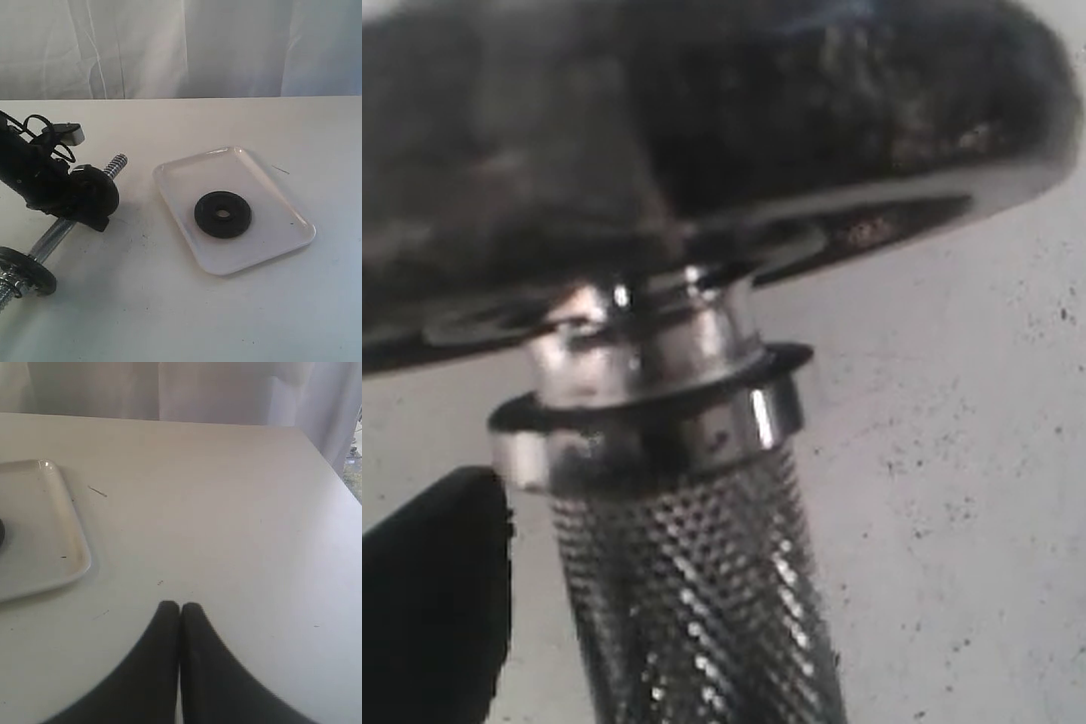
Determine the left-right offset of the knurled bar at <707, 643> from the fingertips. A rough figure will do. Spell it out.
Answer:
ten millimetres to the left
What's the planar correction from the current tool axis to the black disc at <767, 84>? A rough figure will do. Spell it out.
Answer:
four millimetres to the left and sixty-three millimetres up
